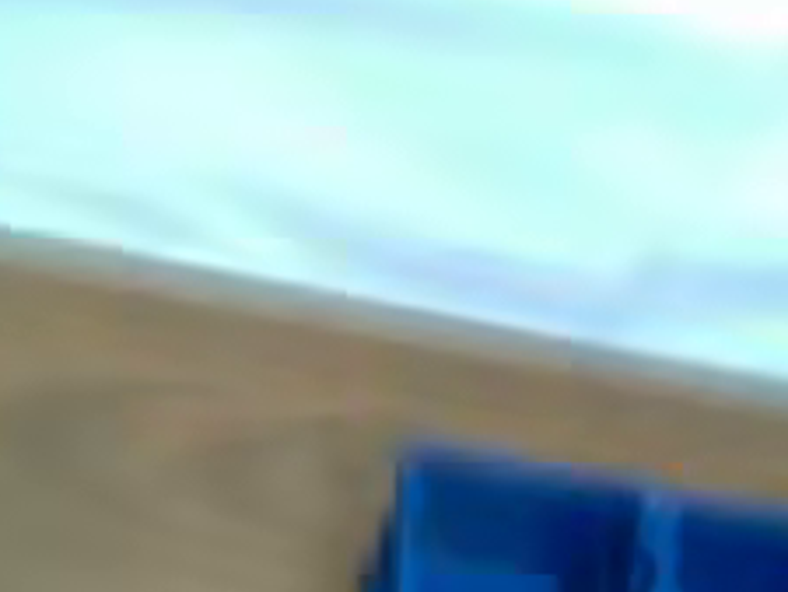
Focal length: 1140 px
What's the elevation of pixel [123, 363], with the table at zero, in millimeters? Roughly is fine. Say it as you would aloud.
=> Zero millimetres.
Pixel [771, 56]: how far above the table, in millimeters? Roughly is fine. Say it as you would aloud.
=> One hundred ninety-one millimetres.
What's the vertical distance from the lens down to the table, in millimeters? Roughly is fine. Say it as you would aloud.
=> Four hundred nineteen millimetres.
